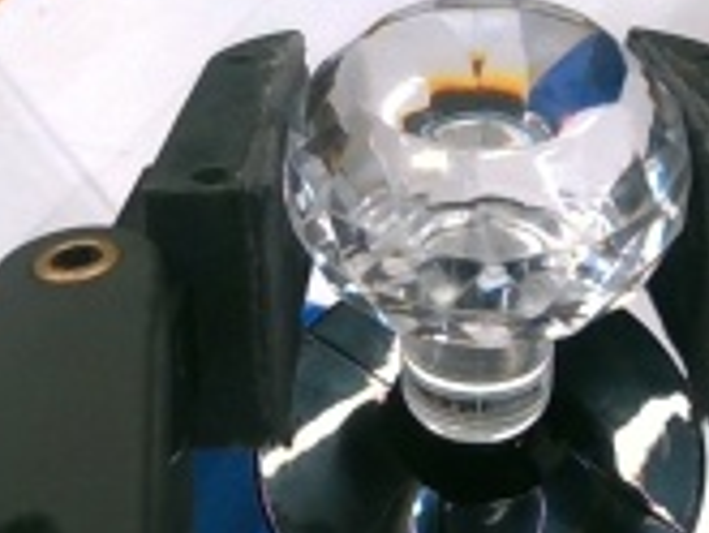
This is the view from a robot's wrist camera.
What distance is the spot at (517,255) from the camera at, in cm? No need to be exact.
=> 8 cm
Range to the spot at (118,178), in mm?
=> 367 mm
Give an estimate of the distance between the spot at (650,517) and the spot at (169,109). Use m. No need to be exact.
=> 0.33 m
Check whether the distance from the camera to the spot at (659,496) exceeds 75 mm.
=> Yes
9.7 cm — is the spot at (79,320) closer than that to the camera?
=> Yes
